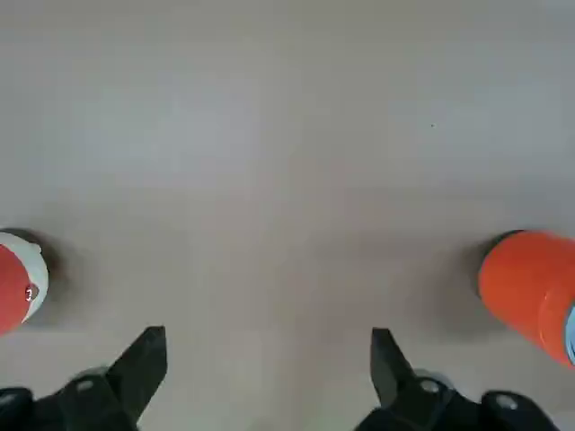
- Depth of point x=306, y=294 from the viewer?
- 65.7 cm
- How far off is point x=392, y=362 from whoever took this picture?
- 11.2 cm
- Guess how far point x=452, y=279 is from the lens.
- 65.2 cm
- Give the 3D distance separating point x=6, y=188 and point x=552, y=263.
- 92.0 cm
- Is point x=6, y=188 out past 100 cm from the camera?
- No
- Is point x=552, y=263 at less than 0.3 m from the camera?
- No
